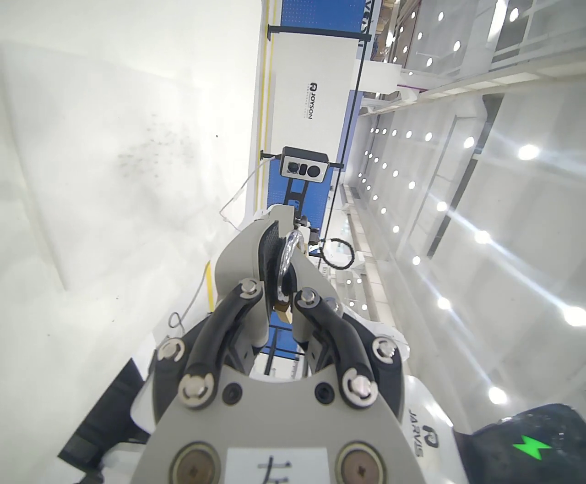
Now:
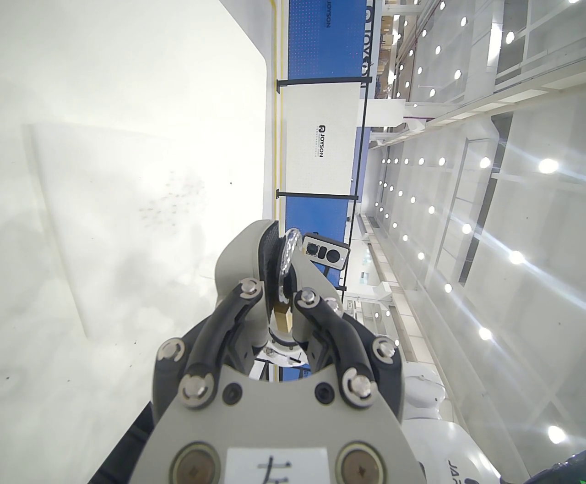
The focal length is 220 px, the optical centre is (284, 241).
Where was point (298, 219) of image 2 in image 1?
[282, 185]
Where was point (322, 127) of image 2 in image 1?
[314, 85]
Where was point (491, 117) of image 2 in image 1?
[482, 96]
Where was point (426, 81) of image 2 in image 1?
[424, 49]
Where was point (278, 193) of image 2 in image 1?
[262, 154]
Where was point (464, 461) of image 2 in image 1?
[422, 410]
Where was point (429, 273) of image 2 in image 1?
[401, 246]
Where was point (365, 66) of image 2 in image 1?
[364, 22]
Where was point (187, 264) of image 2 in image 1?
[170, 221]
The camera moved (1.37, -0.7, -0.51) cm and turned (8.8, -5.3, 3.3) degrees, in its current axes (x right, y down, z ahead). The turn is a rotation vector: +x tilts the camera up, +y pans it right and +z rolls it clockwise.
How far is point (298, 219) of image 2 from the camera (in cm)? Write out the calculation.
In image 1: (282, 185)
Lens distortion: small
With the camera's turn undone = (282, 185) rotated by (-8.8, 5.3, -3.3) degrees = (300, 219)
Disparity in x = 300 - 298 = 2 px, too small to triangulate
Estimated depth ≈ 328.8 cm
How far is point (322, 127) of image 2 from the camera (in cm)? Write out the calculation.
In image 1: (314, 85)
Lens distortion: small
With the camera's turn undone = (314, 85) rotated by (-8.8, 5.3, -3.3) degrees = (324, 127)
Disparity in x = 324 - 322 = 2 px, too small to triangulate
Estimated depth ≈ 275.4 cm
